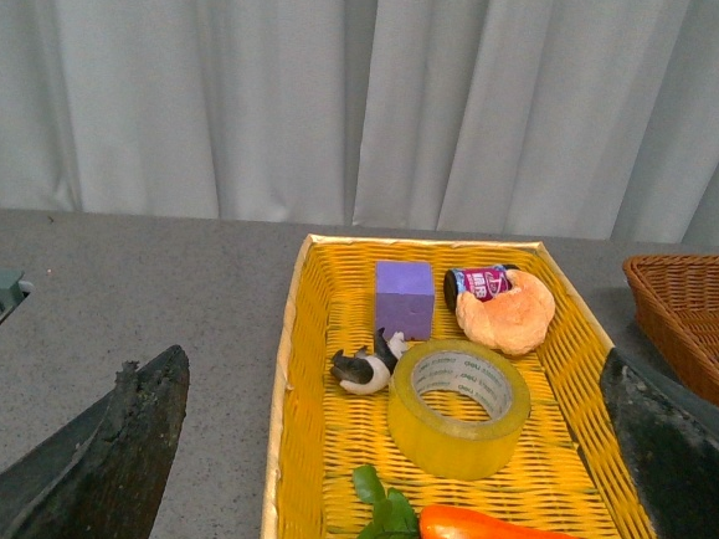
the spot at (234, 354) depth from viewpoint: 0.490 m
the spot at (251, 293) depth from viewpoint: 0.576 m
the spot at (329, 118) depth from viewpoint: 0.640 m
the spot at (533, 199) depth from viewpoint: 0.725 m
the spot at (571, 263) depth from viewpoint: 0.681 m
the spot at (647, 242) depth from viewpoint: 0.752 m
